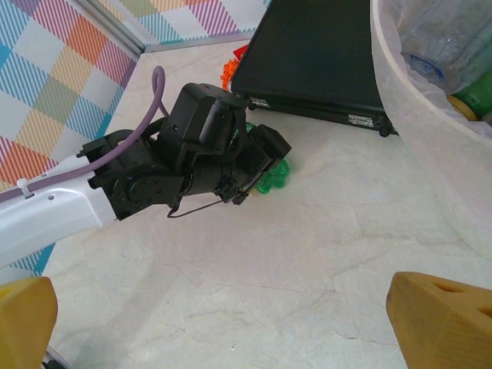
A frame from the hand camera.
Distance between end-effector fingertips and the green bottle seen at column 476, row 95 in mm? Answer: 240
